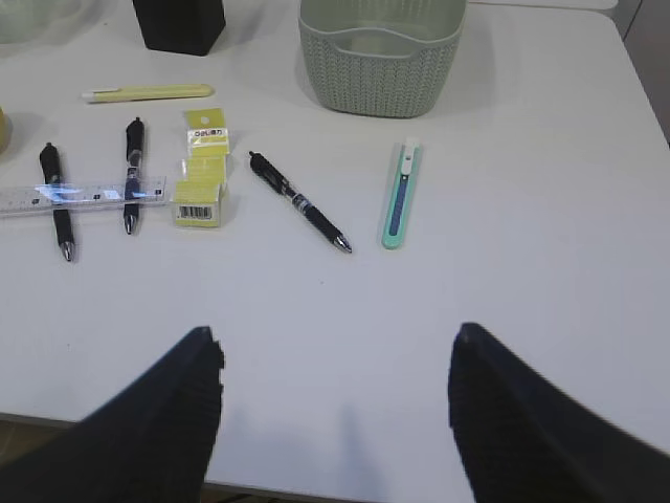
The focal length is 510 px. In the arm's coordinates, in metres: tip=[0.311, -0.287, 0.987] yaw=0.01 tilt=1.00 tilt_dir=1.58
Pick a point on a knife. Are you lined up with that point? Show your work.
Knife: at (398, 193)
Where the gripper would land, going straight down: (325, 477)
Offset right in the picture ≈ 0.065 m
Offset up in the picture ≈ 0.223 m
Picture right, in the arm's axes = (cos(yaw), sin(yaw)) = (cos(0.01), sin(0.01)) = (1.000, 0.010)
Picture up, in the arm's axes = (-sin(yaw), cos(yaw)) = (-0.010, 1.000)
Move = offset right × picture right + offset up × picture up = 0.065 × (1.000, 0.010) + 0.223 × (-0.010, 1.000) = (0.063, 0.224) m
Goal = tip + move = (0.311, -0.287) + (0.063, 0.224) = (0.374, -0.063) m
Length of the move = √(0.063² + 0.224²) = 0.233 m
Lined up (within 0.02 m)? 0.233 ≥ 0.02, so no
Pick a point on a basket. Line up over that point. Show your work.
Basket: at (382, 53)
Where the gripper would land, going straight down: (325, 477)
Offset right in the picture ≈ 0.052 m
Offset up in the picture ≈ 0.330 m
Picture right, in the arm's axes = (cos(yaw), sin(yaw)) = (cos(0.01), sin(0.01)) = (1.000, 0.010)
Picture up, in the arm's axes = (-sin(yaw), cos(yaw)) = (-0.010, 1.000)
Move = offset right × picture right + offset up × picture up = 0.052 × (1.000, 0.010) + 0.330 × (-0.010, 1.000) = (0.049, 0.331) m
Goal = tip + move = (0.311, -0.287) + (0.049, 0.331) = (0.360, 0.044) m
Length of the move = √(0.049² + 0.331²) = 0.335 m
Lined up before the move (within 0.02 m)? 0.335 ≥ 0.02, so no
